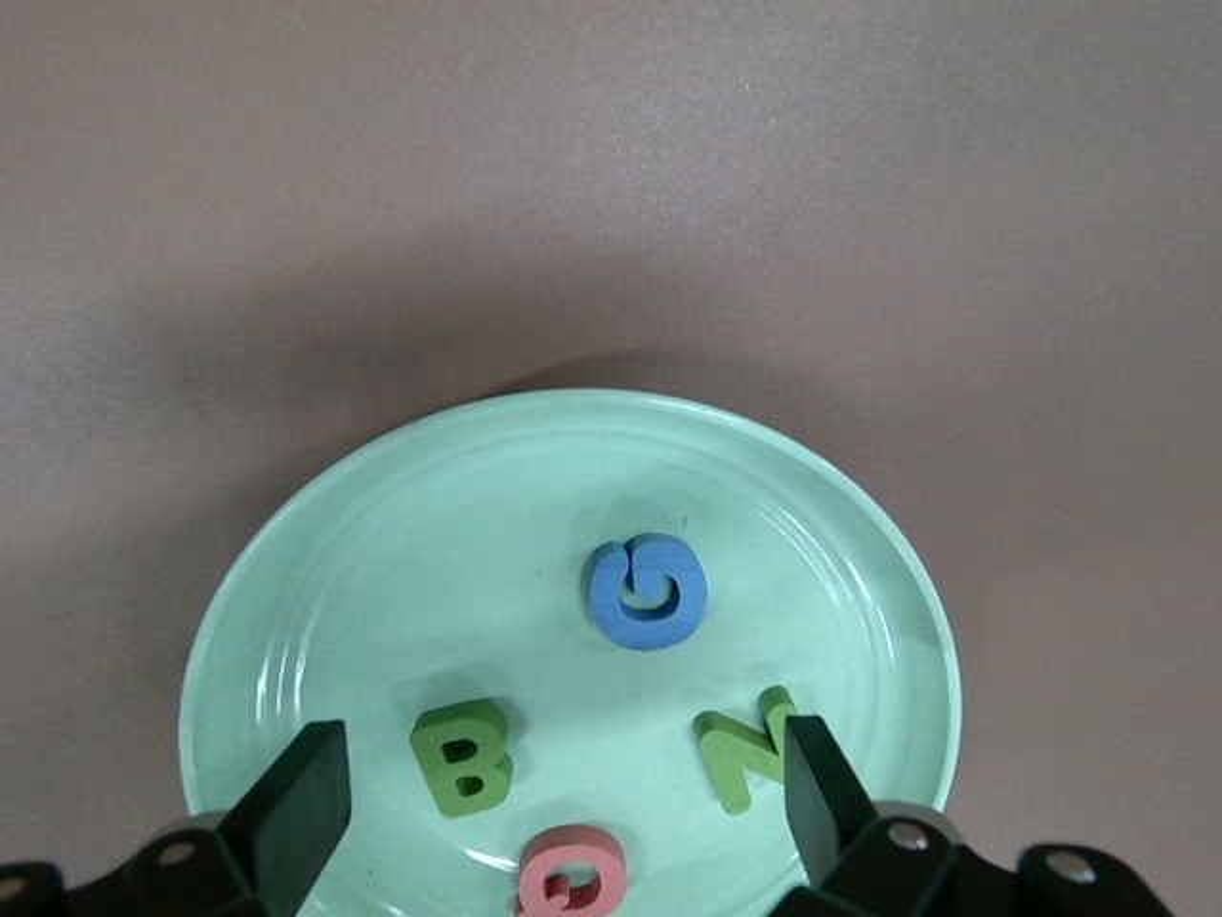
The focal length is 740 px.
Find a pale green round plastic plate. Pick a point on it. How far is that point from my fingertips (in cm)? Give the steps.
Where the fingertips would meet: pixel (566, 730), depth ≈ 16.4 cm
Pale green round plastic plate: pixel (409, 587), depth ≈ 19.5 cm
Forward = object depth − fingertip depth = 19.5 − 16.4 = 3.1 cm
Right of the fingertips ≈ -4.3 cm
Down from the fingertips ≈ -2.7 cm
Distance = √(forward² + right² + down²) = √(3.1² + (-4.3)² + (-2.7)²) = 5.9 cm
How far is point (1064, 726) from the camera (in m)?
0.228
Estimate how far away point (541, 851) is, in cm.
21.6
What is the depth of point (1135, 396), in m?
0.199
